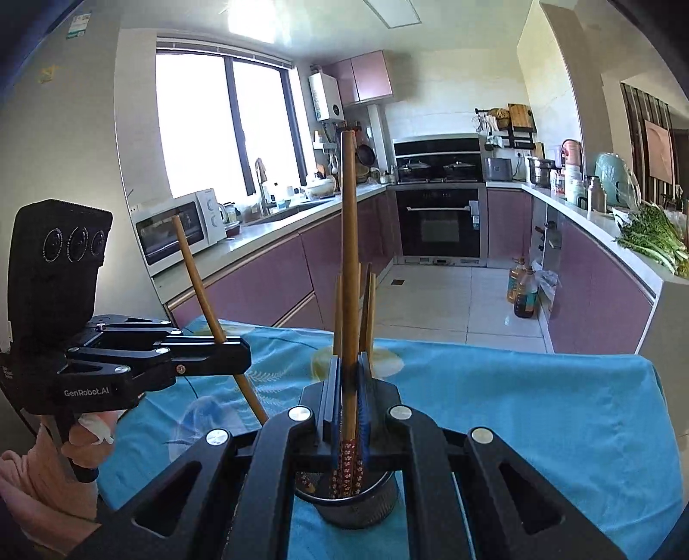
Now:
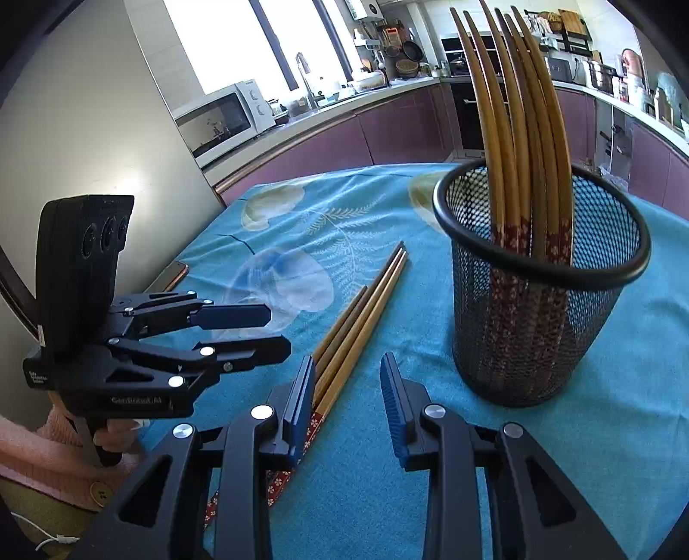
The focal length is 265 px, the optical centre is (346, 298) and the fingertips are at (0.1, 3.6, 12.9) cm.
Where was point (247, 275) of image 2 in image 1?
[193, 416]
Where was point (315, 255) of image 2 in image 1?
[240, 412]
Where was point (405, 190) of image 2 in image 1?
[308, 362]
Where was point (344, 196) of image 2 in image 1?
[264, 360]
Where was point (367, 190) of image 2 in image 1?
[281, 357]
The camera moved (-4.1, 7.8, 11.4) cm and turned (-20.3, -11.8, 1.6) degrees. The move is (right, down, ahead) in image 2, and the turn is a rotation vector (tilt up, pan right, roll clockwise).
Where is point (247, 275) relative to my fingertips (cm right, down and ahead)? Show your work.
Match in image 1: (193, 416)
Lens distortion: too large to triangulate
Depth ≈ 27.9 cm
Right of the camera ≈ -11.0 cm
Down from the camera ≈ -2.5 cm
Offset = (right, down, depth) − fingertips = (-11.0, -2.5, 27.9) − (0.1, 3.6, 12.9) = (-11.1, -6.1, 15.0) cm
If I closed now, would that point be between the fingertips? no
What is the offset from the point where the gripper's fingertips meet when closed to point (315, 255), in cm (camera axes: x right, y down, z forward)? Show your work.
Match in image 1: (240, 412)
Lens distortion: too large to triangulate
Depth ≈ 25.9 cm
Right of the camera = (x − centre x) × depth / focal length = (315 − 346) × 25.9 / 265 = -3.0 cm
Down from the camera = (y − centre y) × depth / focal length = (255 − 298) × 25.9 / 265 = -4.2 cm
Offset = (right, down, depth) − fingertips = (-3.0, -4.2, 25.9) − (0.1, 3.6, 12.9) = (-3.1, -7.8, 13.0) cm
If I closed now, would that point be between the fingertips? no
